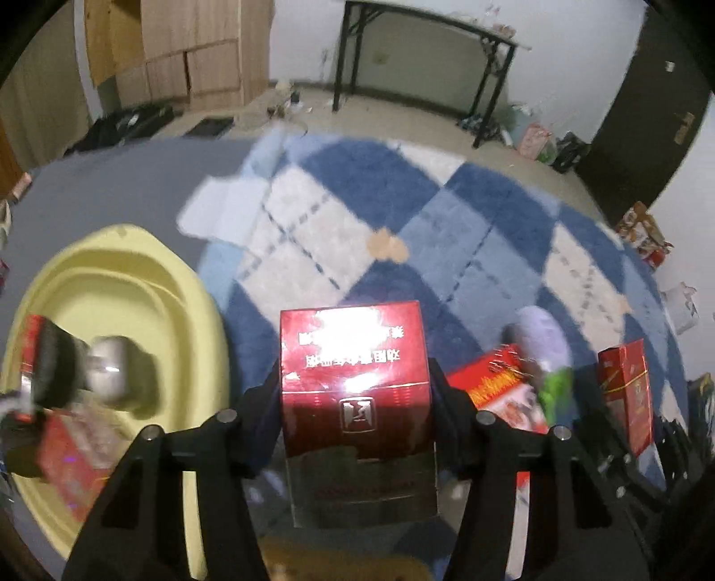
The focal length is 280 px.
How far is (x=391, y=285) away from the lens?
0.631 ft

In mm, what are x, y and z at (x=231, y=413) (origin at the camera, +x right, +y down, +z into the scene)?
(-38, 37, 76)

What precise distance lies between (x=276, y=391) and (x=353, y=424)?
3.1 cm

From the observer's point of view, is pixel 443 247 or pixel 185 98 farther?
pixel 185 98

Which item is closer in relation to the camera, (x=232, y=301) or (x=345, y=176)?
(x=232, y=301)

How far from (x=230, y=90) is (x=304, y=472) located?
1856 millimetres

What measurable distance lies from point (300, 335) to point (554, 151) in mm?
2119

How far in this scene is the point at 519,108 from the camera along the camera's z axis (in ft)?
4.033

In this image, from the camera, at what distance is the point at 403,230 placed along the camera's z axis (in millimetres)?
215

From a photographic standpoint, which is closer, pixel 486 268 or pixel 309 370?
pixel 309 370

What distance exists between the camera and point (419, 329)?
109mm

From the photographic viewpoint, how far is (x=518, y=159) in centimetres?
136.1

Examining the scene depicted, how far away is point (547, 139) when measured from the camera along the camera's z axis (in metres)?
1.267

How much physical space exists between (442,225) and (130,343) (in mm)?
246

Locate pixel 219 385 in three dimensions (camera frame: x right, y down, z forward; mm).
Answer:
(-66, 45, 121)

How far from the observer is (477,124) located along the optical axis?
54.17 inches

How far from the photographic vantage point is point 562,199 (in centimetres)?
122.9

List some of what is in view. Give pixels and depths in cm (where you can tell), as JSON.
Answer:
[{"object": "yellow basin", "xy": [116, 277], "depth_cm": 15.4}, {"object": "upright red pack", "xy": [626, 393]}, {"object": "dark red cigarette box", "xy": [351, 349], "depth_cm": 10.5}]
